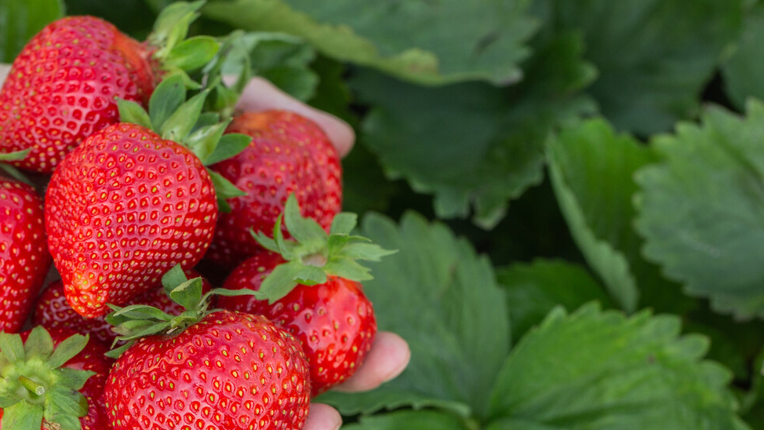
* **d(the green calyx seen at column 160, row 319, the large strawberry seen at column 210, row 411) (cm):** 3.1
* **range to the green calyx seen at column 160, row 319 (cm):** 35.2
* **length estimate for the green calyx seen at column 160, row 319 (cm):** 4.1
